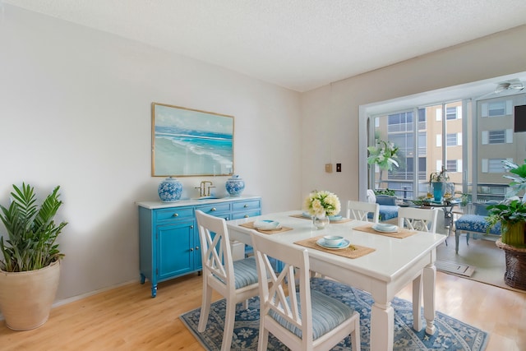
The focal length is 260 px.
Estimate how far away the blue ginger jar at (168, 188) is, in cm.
267.2
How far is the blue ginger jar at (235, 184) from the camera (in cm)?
323.2
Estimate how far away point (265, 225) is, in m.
2.05
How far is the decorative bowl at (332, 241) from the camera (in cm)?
158.8
